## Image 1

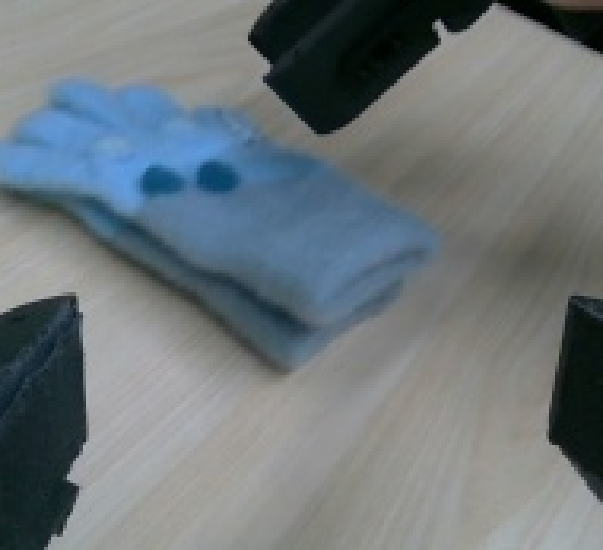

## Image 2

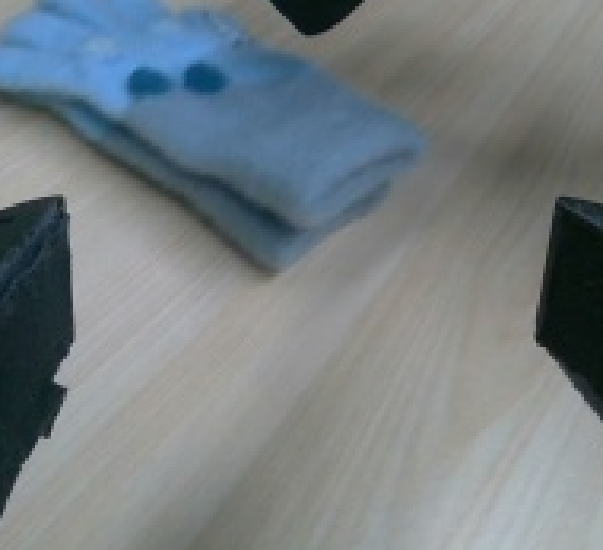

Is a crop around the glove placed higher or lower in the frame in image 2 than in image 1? higher
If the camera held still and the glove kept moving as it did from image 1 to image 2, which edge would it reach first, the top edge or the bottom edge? the top edge
